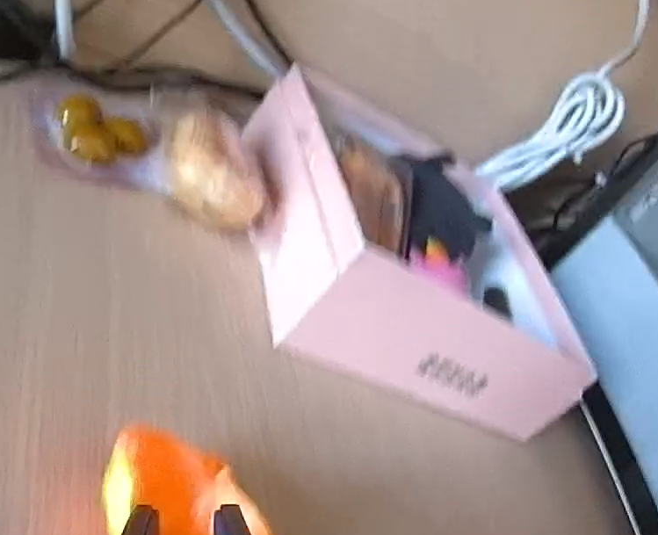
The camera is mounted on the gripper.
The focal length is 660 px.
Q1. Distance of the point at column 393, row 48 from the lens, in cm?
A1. 45.8

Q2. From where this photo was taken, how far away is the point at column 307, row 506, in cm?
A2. 24.0

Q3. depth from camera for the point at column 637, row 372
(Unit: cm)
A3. 43.5

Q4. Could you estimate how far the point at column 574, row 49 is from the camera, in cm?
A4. 49.0

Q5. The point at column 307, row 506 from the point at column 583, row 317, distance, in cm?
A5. 33.0

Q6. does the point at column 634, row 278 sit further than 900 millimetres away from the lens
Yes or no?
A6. no

